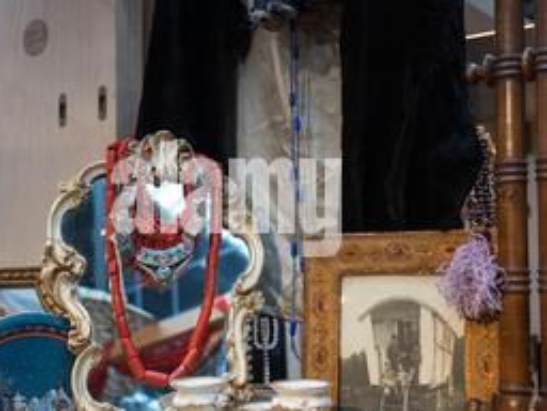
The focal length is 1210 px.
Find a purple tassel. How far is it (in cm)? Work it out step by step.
Location: (473, 281)
Opposite edges: (471, 238), (479, 322)
Size in the image = sqrt((479 - 471)**2 + (322 - 238)**2) = 84 px
Actual size ~ 10.2 cm
Depth = focal length * actual size / size in the image = 1210 * 10.2 / 84 = 146.9 cm
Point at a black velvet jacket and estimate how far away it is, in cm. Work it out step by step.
Location: (377, 52)
Opposite edges: (154, 13), (466, 86)
Size in the image = sqrt((466 - 154)**2 + (86 - 13)**2) = 320 px
Actual size ~ 45.9 cm
Depth = focal length * actual size / size in the image = 1210 * 45.9 / 320 = 173.6 cm
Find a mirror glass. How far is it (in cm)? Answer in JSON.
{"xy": [150, 300], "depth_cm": 166.6}
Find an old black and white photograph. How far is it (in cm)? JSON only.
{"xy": [402, 360], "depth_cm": 155.2}
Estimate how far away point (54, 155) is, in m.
2.191
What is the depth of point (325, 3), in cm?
180.2
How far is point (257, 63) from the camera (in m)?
1.902
